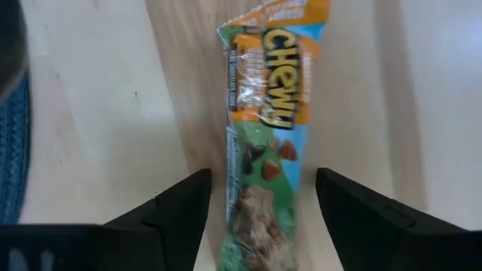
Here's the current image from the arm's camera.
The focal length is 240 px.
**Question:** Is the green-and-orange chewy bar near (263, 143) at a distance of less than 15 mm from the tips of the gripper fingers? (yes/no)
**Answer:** no

